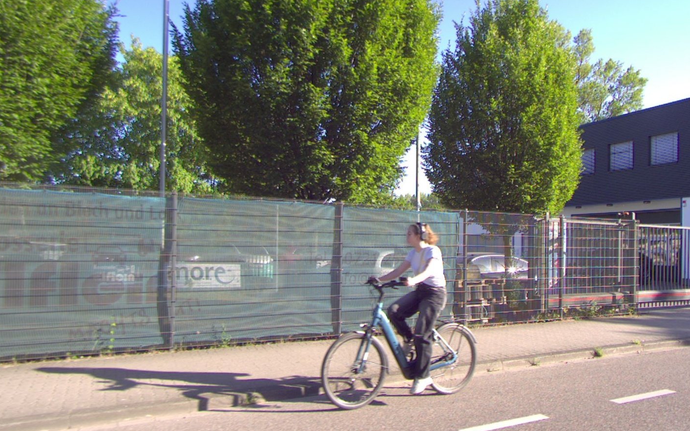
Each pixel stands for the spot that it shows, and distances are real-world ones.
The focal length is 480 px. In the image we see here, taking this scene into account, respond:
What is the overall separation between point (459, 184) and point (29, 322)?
26.1ft

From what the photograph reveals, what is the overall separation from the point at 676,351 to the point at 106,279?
27.3 feet

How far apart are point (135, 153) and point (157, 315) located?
3515 centimetres

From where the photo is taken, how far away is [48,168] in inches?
286

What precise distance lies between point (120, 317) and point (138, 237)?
3.33 ft

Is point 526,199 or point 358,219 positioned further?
point 526,199

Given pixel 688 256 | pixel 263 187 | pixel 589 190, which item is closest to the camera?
pixel 263 187

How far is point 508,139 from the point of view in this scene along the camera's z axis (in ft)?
36.1

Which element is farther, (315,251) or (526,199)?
(526,199)

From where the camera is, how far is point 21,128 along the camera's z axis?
630cm

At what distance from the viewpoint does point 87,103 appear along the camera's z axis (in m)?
7.33

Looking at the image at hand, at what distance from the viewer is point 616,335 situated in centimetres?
804

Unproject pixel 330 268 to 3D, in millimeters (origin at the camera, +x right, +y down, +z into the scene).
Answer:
(-230, 807, 7608)

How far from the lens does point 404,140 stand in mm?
8683

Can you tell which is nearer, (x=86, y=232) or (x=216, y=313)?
(x=86, y=232)

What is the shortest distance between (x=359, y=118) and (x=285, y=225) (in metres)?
1.91

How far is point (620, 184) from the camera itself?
24.7 m

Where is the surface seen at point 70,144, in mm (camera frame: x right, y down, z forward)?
(-4132, -1020, 7361)

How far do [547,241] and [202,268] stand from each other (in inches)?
324

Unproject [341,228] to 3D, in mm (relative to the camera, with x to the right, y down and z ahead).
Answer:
(-63, 200, 7632)

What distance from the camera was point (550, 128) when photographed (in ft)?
31.0

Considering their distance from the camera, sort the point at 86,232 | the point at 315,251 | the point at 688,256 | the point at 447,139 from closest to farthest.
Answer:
the point at 86,232
the point at 315,251
the point at 447,139
the point at 688,256

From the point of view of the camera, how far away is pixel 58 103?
6703 mm
